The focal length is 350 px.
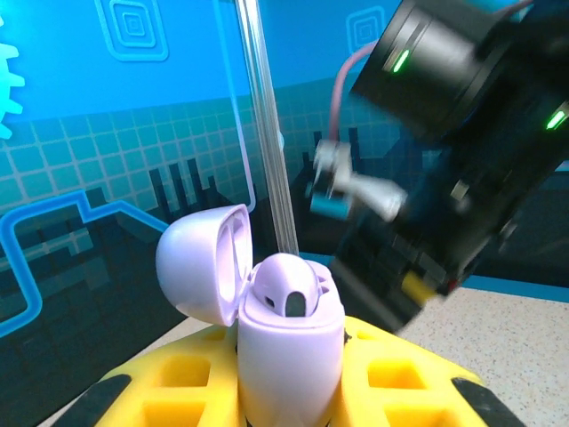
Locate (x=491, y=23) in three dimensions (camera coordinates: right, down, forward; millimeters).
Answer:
(101, -93, 168)

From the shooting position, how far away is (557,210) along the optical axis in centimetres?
56.2

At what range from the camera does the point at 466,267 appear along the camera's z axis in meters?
0.22

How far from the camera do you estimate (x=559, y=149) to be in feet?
0.56

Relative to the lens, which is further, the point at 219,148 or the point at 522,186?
the point at 219,148

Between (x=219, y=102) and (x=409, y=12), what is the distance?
61.5 centimetres

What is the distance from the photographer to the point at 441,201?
0.669 feet

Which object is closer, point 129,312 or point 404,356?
point 404,356

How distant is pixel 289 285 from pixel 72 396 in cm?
61.2

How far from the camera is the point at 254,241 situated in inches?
33.05

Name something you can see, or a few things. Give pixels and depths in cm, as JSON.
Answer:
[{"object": "purple case", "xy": [289, 342], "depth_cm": 5.8}]

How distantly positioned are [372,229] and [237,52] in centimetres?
68.4

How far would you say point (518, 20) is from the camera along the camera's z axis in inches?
6.61

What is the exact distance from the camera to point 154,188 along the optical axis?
61.8 centimetres

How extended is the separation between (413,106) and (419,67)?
0.063 ft

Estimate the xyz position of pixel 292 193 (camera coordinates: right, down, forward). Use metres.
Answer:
(0.019, -0.049, 0.876)

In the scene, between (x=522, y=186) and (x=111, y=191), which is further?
(x=111, y=191)

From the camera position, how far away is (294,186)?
86.2 centimetres
